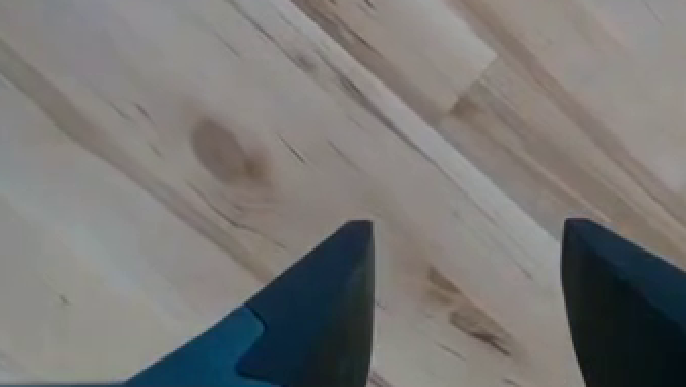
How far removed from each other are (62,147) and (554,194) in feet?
0.671

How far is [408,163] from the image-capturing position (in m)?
0.280

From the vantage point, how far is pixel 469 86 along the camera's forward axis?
28.1 centimetres

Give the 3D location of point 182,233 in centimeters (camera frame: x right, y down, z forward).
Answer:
(-6.3, 1.5, 27.5)

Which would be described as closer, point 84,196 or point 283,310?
point 283,310

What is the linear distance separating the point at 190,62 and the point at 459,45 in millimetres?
113

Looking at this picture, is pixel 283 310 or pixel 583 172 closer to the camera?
pixel 283 310

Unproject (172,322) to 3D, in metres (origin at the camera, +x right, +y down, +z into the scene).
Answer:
(-0.067, 0.050, 0.276)

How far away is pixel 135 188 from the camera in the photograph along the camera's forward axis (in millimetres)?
273

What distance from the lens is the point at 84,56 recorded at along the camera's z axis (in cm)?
26.9

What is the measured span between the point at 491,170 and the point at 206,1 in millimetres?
139

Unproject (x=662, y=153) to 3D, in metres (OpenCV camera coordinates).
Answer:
(0.147, -0.018, 0.288)

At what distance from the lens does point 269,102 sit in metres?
0.275

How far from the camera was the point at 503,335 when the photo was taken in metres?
0.286

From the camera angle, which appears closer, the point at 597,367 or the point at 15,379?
the point at 597,367

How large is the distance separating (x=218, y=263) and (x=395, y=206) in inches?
2.98

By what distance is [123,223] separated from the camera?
0.273 meters

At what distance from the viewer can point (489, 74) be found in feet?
0.923

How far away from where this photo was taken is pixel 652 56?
287mm

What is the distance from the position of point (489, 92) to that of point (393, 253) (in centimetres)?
8.1

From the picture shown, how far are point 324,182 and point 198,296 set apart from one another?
68 mm
